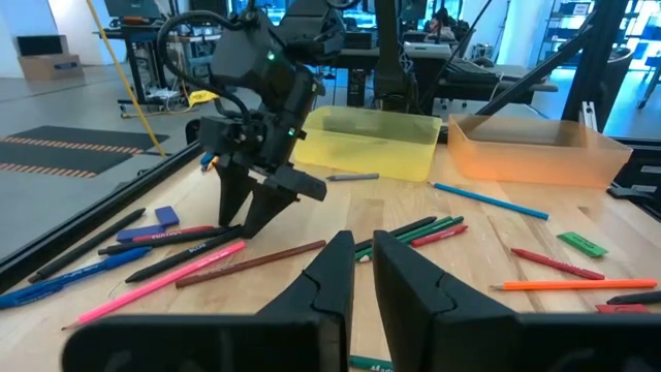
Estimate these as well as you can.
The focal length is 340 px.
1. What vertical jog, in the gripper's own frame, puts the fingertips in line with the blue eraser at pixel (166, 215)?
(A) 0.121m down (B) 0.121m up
(A)
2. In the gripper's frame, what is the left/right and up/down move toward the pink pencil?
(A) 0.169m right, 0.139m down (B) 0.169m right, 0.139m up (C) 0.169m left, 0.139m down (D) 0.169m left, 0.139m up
(C)
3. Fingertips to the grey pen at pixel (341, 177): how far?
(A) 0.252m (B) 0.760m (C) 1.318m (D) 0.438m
(D)
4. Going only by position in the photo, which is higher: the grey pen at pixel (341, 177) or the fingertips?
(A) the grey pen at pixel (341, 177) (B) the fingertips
(A)
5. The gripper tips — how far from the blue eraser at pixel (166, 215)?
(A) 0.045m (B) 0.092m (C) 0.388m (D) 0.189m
(C)
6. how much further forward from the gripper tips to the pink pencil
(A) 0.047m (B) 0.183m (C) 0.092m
(B)
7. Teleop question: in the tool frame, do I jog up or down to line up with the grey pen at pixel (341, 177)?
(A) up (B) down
(B)
